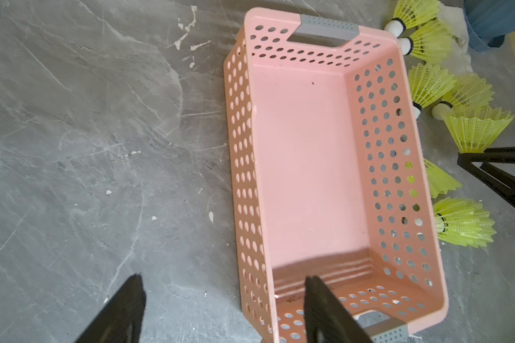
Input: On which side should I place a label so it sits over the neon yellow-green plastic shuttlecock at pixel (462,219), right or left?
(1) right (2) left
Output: 1
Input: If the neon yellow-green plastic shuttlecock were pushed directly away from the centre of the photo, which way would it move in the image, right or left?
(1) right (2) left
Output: 1
